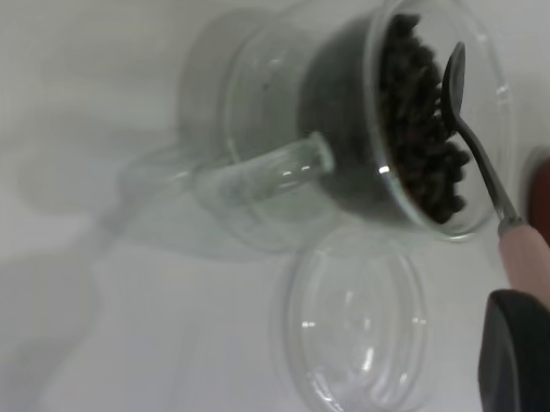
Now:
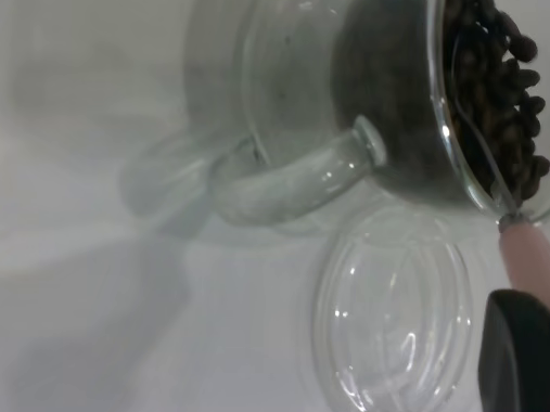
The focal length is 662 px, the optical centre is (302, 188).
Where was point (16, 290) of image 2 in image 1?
[34, 288]
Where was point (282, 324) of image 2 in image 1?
[256, 326]
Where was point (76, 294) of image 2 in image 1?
[82, 293]
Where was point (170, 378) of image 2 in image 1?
[159, 369]
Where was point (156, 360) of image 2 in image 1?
[148, 352]
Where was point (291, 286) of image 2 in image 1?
[263, 294]
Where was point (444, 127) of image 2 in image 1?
[380, 152]
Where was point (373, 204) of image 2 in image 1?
[335, 224]
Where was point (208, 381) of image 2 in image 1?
[192, 372]
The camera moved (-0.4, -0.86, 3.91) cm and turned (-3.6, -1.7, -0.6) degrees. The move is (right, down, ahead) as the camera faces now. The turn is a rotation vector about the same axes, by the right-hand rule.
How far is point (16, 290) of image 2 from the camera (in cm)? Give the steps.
Same point in image 1: (34, 288)
Lens distortion: small
With the camera's turn undone = (34, 288) rotated by (3.6, 1.7, 0.6) degrees = (58, 242)
Parallax in y = 242 - 290 = -48 px
Pixels from centre = 242 - 188 = 54 px
Depth = (focal length * move down - pixels from centre * move ahead) / parallax = (662 * (-0.86) - 54 * 3.91) / (-48) = (-569.32 - 211.14) / (-48) = -780.46 / (-48) = 16.3 cm
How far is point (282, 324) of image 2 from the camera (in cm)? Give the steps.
Same point in image 1: (256, 326)
Lens distortion: small
With the camera's turn undone = (256, 326) rotated by (3.6, 1.7, 0.6) degrees = (275, 283)
Parallax in y = 283 - 324 = -41 px
Pixels from centre = 283 - 188 = 95 px
Depth = (focal length * move down - pixels from centre * move ahead) / parallax = (662 * (-0.86) - 95 * 3.91) / (-41) = (-569.32 - 371.45) / (-41) = -940.77 / (-41) = 22.9 cm
